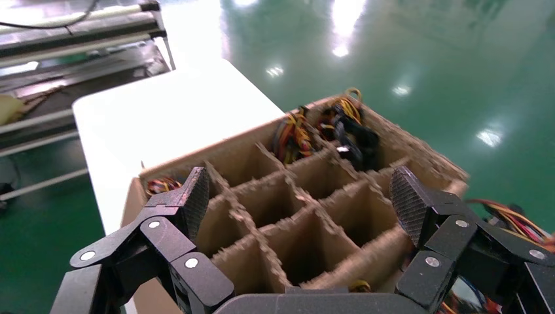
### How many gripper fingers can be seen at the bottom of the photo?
Two fingers

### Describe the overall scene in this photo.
A black two-fingered gripper is held over an open cardboard box split into compartments, a few of which hold bundles of coloured wires. The box is by a white tabletop, with a shiny green floor beyond it. Metal framing is visible at the upper left, and more loose wires are at the lower right.

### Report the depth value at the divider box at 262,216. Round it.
45 centimeters

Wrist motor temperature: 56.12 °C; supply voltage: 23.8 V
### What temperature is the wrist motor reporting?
56.12 °C

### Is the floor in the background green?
Yes, the floor is a shiny green.

